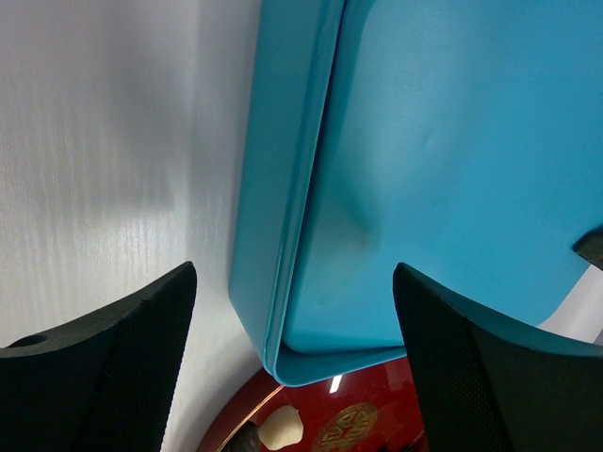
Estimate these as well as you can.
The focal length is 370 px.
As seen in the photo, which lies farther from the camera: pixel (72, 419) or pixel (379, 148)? Pixel (379, 148)
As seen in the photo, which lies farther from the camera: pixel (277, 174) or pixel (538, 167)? Pixel (538, 167)
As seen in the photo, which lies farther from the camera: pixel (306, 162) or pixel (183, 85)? Pixel (183, 85)
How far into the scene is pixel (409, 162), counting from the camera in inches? 5.4 inches
